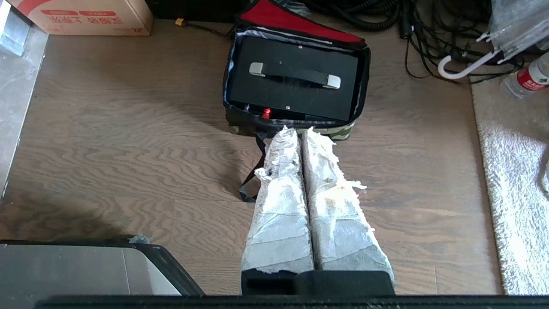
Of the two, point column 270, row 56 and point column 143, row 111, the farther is point column 143, row 111.
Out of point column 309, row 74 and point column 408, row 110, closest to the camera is point column 309, row 74.
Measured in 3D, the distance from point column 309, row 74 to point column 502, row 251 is 612 mm.
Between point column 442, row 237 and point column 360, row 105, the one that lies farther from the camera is point column 442, row 237.
